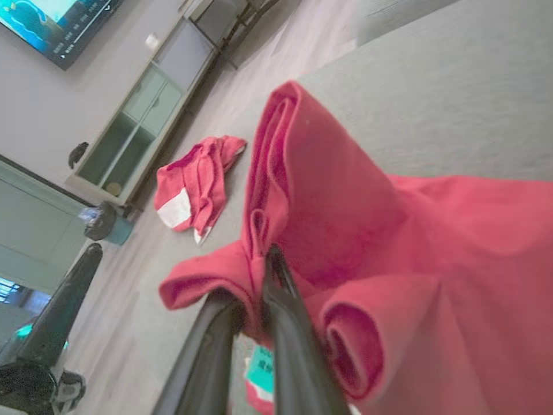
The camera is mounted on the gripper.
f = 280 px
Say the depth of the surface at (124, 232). 192.2 centimeters
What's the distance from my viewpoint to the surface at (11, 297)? 203.1 centimeters
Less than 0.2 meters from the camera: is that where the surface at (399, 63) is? no
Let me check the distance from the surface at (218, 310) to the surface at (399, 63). 30.6 centimeters
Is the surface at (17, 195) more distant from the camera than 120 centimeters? yes
